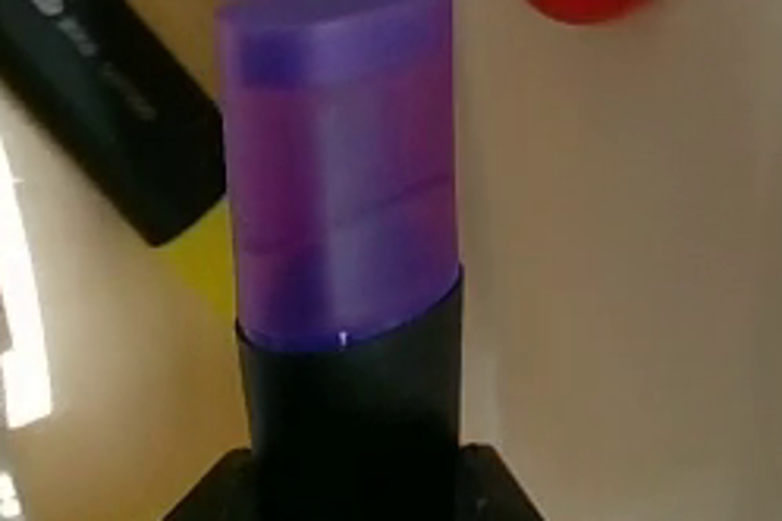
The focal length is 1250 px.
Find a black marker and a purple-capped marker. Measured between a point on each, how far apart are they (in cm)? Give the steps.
Black marker: at (42, 32), depth ≈ 20.9 cm
Purple-capped marker: at (334, 161), depth ≈ 11.0 cm
Difference across the image ≈ 6.5 cm
Depth difference = 20.9 - 11.0 = 9.9 cm
Straight-line distance = √(difference across the image² + depth difference²) = √(6.5² + 9.9²) = 11.8 cm
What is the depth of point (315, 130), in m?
0.108
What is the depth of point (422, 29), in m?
0.110
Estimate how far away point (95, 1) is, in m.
0.213
